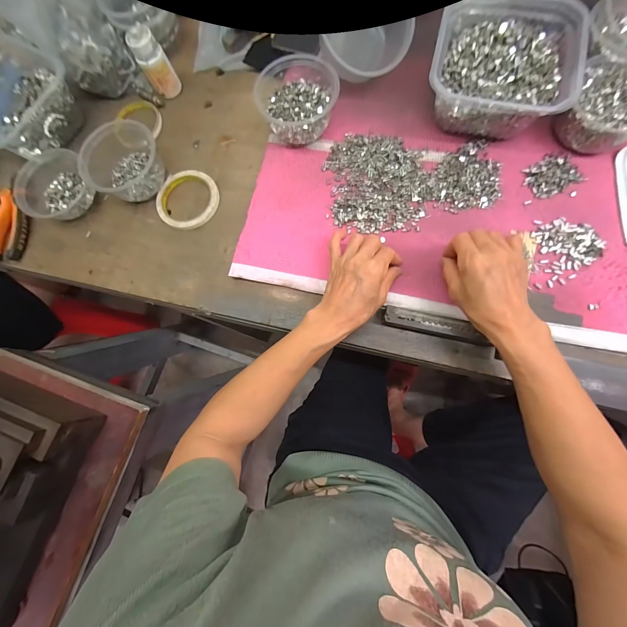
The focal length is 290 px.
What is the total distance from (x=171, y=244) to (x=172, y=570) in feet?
1.279

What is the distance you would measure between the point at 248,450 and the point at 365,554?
2.422ft

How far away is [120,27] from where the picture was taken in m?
0.472

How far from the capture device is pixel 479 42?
15.33 inches

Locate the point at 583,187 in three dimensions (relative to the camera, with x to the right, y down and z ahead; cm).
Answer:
(36.2, -16.9, 38.7)

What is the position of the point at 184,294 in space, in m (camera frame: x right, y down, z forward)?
(-0.190, -0.029, 0.425)

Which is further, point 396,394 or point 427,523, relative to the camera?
point 396,394

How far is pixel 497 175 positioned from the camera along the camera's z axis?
1.314 ft

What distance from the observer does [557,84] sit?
35.8 cm

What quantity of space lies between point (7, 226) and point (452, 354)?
27.80 inches

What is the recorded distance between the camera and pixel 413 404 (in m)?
1.052

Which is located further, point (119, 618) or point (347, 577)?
point (347, 577)

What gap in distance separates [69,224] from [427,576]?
0.643 m

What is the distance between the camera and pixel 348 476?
1.353 feet

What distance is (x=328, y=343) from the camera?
333mm

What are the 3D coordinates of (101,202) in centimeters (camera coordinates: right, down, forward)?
(-34.5, -18.1, 47.0)

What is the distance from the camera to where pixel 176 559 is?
0.194m

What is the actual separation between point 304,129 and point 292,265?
0.203m

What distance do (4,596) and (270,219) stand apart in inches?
23.95

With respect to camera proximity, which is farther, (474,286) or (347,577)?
(474,286)

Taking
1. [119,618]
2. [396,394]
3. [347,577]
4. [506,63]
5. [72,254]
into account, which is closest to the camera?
[119,618]

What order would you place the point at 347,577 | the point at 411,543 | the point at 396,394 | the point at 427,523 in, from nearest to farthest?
the point at 347,577 < the point at 411,543 < the point at 427,523 < the point at 396,394

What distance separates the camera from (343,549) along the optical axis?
23.4 centimetres
